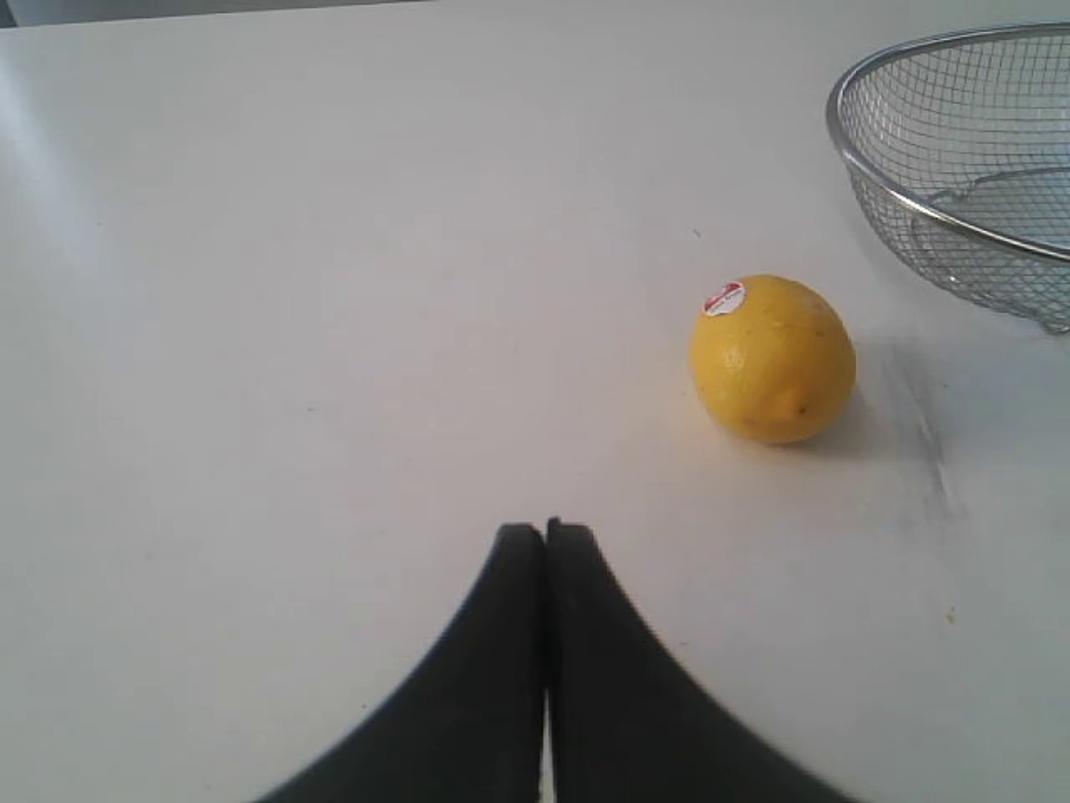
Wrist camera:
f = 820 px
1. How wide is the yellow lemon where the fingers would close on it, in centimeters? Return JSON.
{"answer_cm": 5.3}
